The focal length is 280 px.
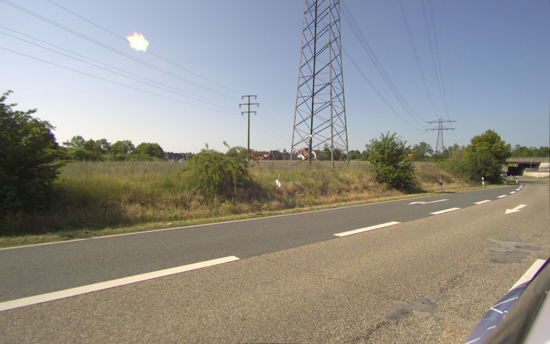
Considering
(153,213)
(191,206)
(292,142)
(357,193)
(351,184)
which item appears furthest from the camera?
(292,142)

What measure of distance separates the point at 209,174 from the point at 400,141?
1708cm

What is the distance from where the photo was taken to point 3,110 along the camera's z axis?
884 cm

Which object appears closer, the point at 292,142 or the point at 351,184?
the point at 351,184

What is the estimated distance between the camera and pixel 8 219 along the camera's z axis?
7468 mm

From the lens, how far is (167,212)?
10222 millimetres

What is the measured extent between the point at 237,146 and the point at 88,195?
647cm

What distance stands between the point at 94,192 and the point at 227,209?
467cm

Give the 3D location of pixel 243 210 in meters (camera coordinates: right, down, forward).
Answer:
(-1.18, 1.71, 11.96)

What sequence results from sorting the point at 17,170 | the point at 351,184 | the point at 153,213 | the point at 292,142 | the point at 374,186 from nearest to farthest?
the point at 17,170 → the point at 153,213 → the point at 351,184 → the point at 374,186 → the point at 292,142

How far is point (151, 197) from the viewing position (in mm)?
10874

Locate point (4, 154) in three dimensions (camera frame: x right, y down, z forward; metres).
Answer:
(-7.07, -0.35, 7.54)

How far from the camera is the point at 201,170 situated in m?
13.1

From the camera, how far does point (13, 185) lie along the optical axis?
25.5 ft

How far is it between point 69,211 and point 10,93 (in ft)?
13.7

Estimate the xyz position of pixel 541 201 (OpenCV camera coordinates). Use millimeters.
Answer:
(14906, 1736, 15696)

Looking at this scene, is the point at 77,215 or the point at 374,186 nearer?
the point at 77,215

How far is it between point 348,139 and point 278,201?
30690 millimetres

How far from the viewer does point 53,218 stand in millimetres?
8071

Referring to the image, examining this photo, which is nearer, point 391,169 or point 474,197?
point 474,197

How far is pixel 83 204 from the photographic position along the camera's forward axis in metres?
9.36

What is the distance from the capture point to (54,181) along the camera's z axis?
9130 millimetres

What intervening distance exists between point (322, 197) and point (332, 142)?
2189 centimetres
